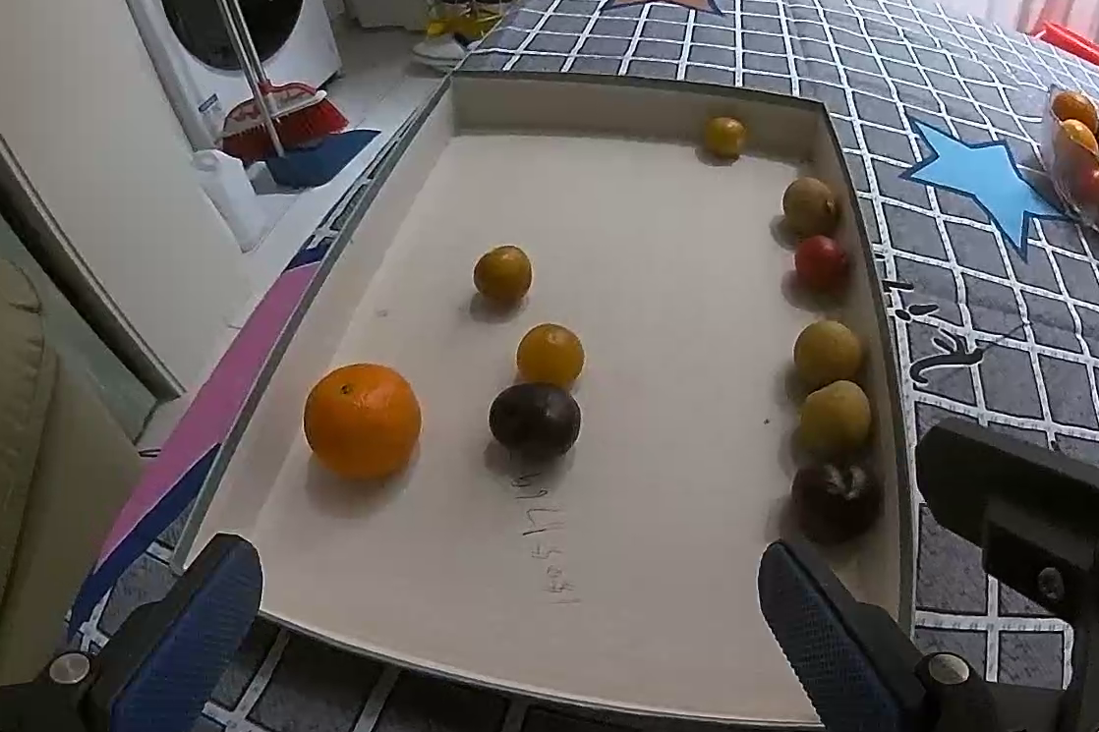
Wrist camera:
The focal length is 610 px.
Knock the red fruit @ [817, 258] into the large orange @ [364, 414]: which way does the large orange @ [364, 414] go on camera, right or left?
left

If the picture were mirrored vertically, on which side of the large orange @ [364, 414] would the red fruit @ [817, 258] show up, left or right?
right

Trimming the image from the bottom edge upward, which of the large orange @ [364, 414] or the red fruit @ [817, 258] stays visible longer?
the red fruit

